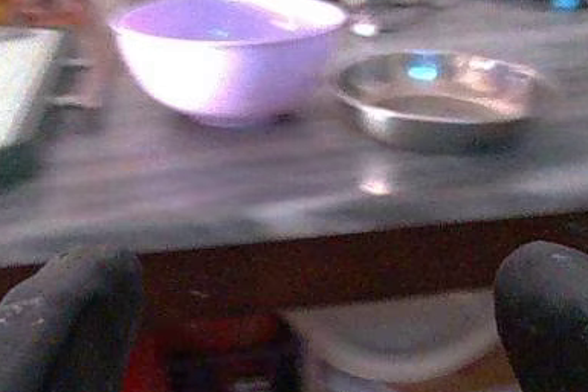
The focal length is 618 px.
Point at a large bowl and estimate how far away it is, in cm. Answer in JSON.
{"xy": [228, 49], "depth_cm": 31.1}
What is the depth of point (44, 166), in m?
0.337
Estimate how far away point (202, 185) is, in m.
0.320
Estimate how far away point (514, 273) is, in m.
0.096
